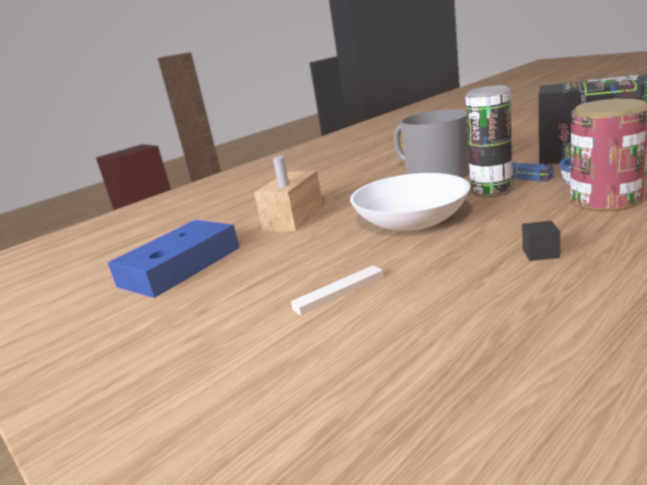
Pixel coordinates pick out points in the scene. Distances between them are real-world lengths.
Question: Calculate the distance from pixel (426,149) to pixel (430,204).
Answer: approx. 11.1 cm

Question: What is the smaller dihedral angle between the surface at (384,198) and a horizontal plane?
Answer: approx. 46°

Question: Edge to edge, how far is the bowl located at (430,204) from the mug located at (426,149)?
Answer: approx. 6.5 cm

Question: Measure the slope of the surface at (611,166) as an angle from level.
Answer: approx. 90°

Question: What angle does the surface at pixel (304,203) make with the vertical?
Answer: approx. 0°

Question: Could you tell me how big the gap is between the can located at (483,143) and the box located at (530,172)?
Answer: approx. 2.8 cm

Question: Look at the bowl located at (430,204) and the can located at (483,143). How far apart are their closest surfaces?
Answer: approx. 3.4 cm

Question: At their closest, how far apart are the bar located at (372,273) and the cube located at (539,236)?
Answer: approx. 14.1 cm

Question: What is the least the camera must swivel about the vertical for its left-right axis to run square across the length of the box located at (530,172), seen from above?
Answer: approx. 40°

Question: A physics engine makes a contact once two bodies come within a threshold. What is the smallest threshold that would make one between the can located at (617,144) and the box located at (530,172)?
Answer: approx. 6.1 cm

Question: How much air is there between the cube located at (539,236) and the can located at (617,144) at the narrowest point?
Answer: approx. 10.1 cm

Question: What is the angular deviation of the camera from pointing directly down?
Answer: approx. 67°

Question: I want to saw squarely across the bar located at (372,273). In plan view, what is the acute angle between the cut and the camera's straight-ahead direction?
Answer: approx. 31°

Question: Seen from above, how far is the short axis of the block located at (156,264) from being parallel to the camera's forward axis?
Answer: approx. 54°

